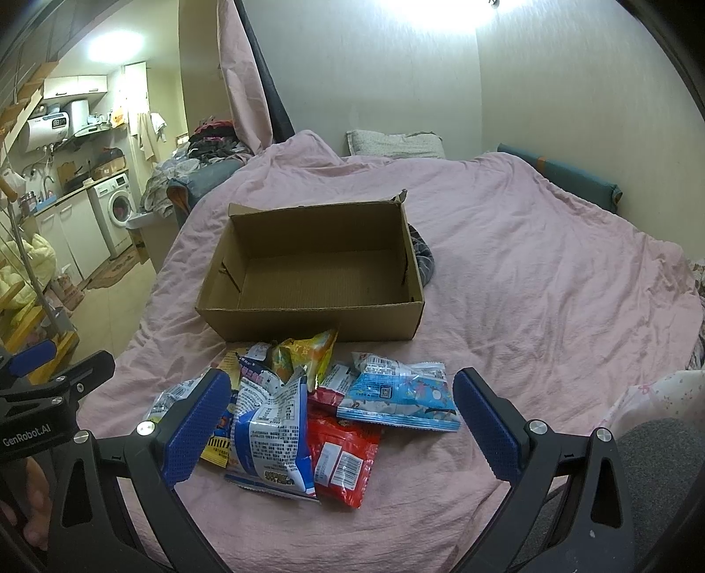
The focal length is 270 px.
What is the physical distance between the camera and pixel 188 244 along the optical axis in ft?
1.83

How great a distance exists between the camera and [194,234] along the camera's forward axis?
578 millimetres

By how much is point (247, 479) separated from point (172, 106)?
12.893ft

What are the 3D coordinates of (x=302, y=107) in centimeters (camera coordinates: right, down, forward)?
(-25.7, -121.1, 146.2)

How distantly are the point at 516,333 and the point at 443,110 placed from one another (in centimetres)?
178.4

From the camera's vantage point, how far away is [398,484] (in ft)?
0.63

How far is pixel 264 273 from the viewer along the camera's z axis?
470 millimetres

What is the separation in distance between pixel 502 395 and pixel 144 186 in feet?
11.41

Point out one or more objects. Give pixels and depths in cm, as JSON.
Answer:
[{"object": "box", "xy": [317, 273], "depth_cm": 45.7}, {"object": "blue-white packet", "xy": [273, 437], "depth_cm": 18.3}, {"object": "light blue packet", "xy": [400, 397], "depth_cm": 23.1}, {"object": "red packet", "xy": [344, 459], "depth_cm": 19.5}]

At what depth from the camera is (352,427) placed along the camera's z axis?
0.23 m

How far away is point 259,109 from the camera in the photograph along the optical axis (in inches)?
41.61

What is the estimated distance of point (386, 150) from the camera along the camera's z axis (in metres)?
1.48

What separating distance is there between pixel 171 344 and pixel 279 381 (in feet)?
0.75

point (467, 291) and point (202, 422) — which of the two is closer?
point (202, 422)

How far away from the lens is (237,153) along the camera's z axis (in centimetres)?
97.9

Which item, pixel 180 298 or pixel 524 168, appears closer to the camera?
pixel 180 298

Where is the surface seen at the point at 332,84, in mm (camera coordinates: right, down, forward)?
(-61, -1347, 1382)

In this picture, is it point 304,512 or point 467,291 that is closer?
point 304,512
